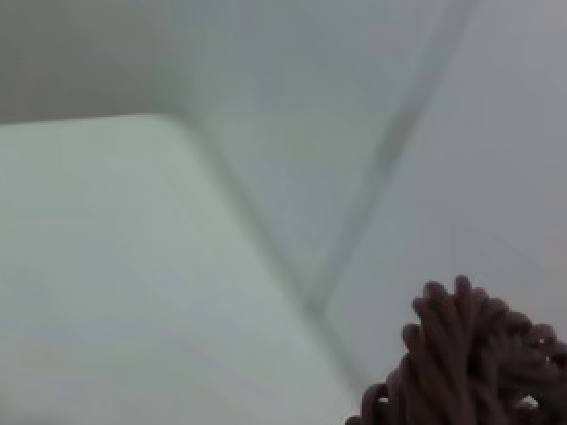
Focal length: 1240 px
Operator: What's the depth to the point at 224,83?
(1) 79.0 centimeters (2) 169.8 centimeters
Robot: (1)
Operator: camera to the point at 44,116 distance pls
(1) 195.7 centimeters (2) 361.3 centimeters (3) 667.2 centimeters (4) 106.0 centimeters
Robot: (4)
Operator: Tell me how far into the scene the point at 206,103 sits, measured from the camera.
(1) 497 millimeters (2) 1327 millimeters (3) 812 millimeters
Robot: (3)
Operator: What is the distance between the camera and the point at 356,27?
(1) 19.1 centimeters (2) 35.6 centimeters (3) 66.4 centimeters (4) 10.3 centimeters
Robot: (3)
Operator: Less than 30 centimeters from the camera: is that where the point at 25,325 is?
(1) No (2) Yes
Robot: (1)
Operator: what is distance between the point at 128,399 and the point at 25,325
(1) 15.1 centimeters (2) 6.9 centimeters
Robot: (2)
